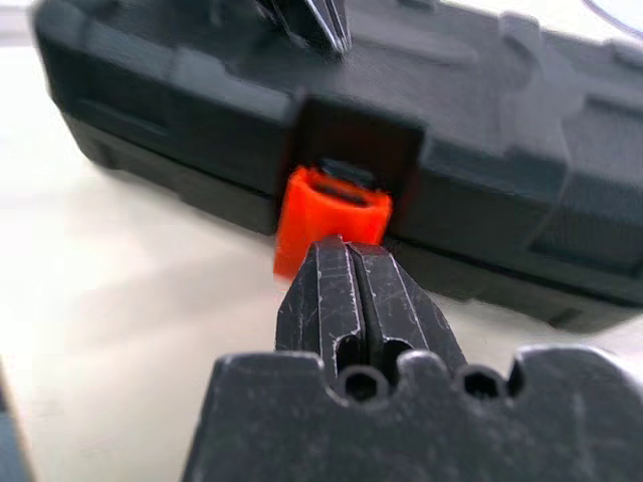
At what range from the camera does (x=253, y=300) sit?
0.430 ft

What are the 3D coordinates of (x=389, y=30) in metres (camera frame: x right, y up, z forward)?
(0.028, 0.078, 0.147)

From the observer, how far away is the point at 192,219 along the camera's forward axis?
14.8 centimetres

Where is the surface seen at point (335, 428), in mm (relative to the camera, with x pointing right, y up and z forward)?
(2, -20, 42)

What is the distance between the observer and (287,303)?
0.072 meters

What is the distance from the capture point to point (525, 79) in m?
0.134

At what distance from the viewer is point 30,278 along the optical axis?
0.125 metres

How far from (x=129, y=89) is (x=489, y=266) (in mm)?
122

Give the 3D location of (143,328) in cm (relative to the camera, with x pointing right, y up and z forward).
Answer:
(-5.3, -2.8, 12.1)

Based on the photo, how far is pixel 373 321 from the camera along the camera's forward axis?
0.065 meters

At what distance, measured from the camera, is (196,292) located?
0.131m

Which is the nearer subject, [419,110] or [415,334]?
[415,334]

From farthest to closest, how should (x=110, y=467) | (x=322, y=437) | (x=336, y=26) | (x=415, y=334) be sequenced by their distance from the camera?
(x=336, y=26), (x=110, y=467), (x=415, y=334), (x=322, y=437)

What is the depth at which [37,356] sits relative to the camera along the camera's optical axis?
0.111 metres

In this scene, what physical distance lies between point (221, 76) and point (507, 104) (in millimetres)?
85

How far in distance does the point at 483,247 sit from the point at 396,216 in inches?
1.06

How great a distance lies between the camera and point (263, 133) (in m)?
0.112

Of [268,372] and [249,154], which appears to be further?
[249,154]

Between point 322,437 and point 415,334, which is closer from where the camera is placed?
point 322,437

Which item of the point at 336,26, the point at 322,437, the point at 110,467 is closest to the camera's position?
the point at 322,437

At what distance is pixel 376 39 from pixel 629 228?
9.8 cm

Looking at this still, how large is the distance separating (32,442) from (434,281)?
0.403 feet

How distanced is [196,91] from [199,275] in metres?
0.059
